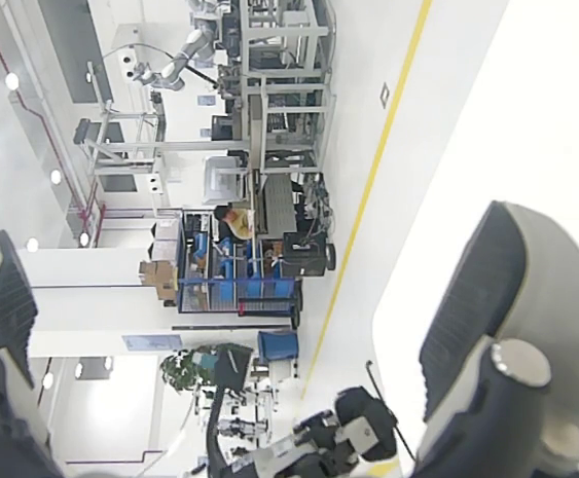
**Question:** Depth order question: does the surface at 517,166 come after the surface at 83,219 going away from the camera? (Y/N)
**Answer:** N

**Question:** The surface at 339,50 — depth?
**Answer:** 3.84 metres

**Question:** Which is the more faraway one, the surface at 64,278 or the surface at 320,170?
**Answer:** the surface at 64,278

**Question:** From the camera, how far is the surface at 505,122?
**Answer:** 0.46 metres

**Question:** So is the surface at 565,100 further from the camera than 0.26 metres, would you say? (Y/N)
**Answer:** Y

